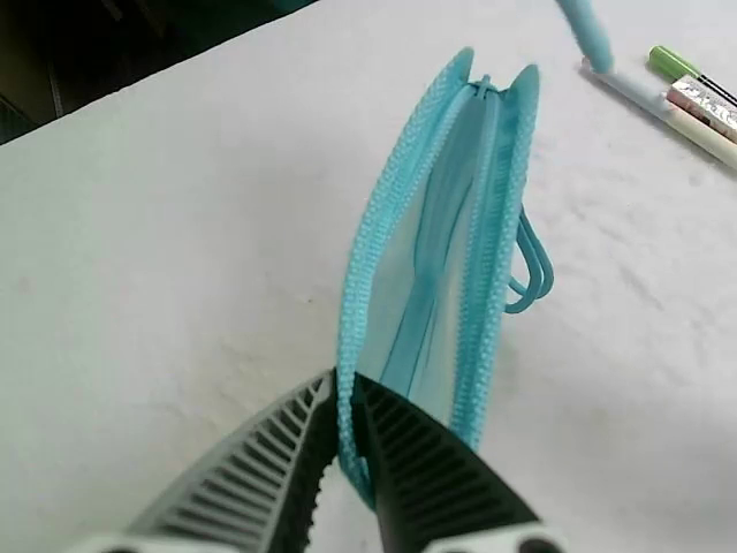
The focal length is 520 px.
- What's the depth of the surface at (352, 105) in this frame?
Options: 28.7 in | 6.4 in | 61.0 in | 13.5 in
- 13.5 in
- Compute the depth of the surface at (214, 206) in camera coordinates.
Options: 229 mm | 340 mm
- 340 mm
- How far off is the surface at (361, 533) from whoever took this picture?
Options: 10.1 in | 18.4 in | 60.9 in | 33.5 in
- 10.1 in
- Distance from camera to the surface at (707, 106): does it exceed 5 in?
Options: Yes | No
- Yes
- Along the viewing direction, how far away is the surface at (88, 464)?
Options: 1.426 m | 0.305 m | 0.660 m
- 0.305 m
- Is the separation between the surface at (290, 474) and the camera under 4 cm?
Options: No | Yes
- No
